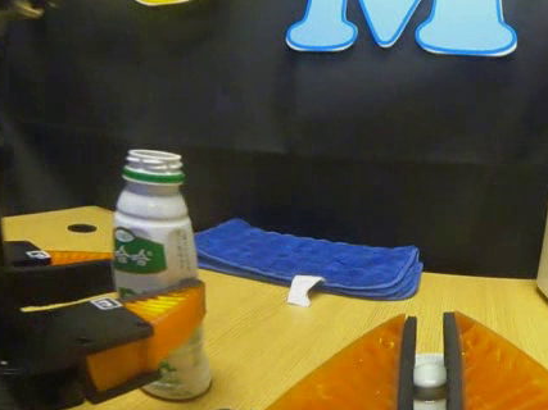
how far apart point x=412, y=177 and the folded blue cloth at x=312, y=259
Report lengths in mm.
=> Approximately 205 millimetres.
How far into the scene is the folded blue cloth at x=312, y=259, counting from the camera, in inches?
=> Close to 22.9 inches.
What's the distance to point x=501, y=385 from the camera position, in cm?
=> Around 8.8 centimetres.
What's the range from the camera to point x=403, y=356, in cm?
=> That's 11.2 centimetres.
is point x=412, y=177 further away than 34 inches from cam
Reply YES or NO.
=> NO
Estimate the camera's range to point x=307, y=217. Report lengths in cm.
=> Estimated at 67.6 centimetres.
